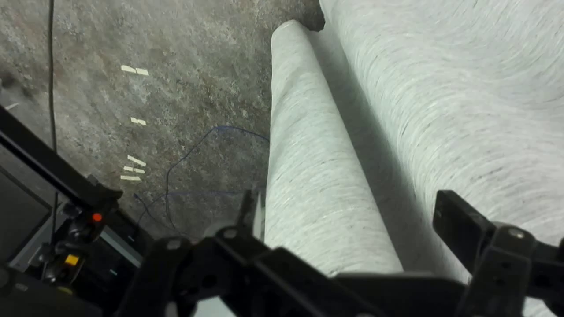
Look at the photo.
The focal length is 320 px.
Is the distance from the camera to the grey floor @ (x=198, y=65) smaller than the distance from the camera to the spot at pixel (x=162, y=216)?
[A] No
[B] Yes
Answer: B
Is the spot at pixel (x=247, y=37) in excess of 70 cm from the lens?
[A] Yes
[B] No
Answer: A
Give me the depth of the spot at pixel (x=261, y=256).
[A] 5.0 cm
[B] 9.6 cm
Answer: B
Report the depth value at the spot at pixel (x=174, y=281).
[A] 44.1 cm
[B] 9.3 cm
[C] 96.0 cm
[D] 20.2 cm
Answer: B
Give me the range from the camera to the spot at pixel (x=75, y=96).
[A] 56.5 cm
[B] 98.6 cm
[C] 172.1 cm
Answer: C
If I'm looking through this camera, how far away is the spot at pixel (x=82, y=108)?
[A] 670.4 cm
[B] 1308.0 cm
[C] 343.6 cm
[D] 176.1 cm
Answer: D
